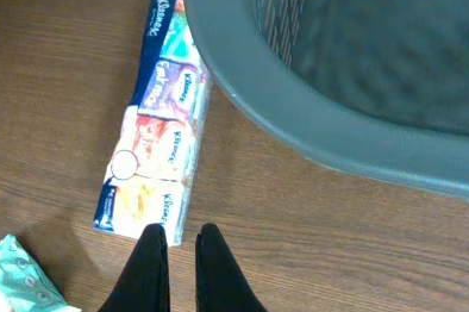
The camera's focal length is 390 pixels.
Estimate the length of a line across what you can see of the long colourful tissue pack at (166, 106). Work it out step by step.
Actual span ≈ 7.2 cm
Edge pixels: (133, 99), (205, 114)
Span in pixels = sqrt((205 - 133)^2 + (114 - 99)^2) = 74 px
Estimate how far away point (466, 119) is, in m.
0.336
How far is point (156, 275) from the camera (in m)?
0.070
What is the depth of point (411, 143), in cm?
10.3
